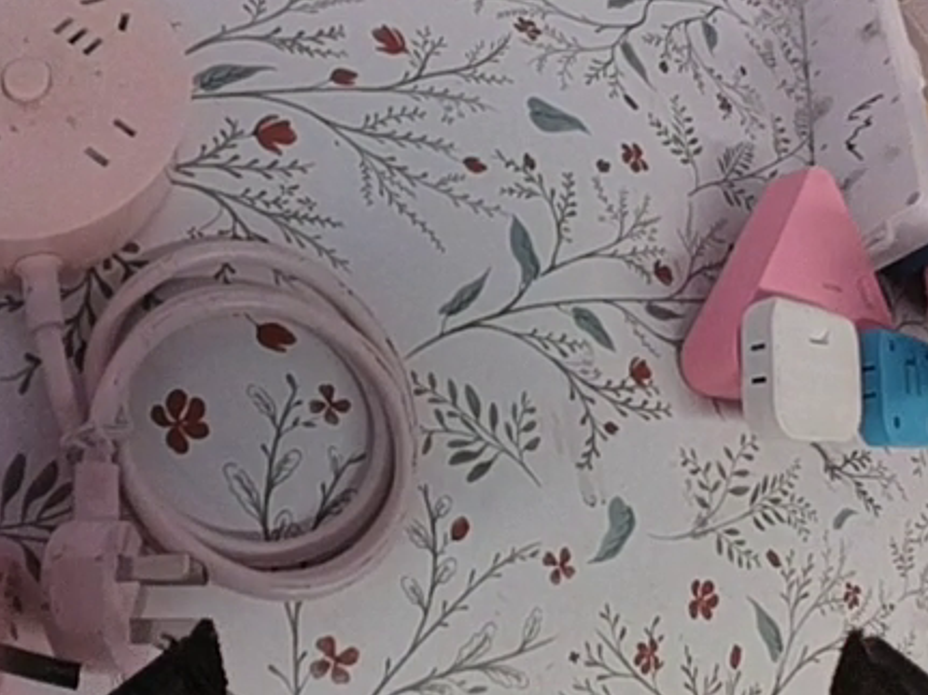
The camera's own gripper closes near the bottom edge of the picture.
What side-to-side motion aligns the claw with the pink adapter near 799,248 in cm?
right 12.1
Where along the depth axis is the pink adapter near 799,248, counting from the camera in cm? Digits only.
31.4
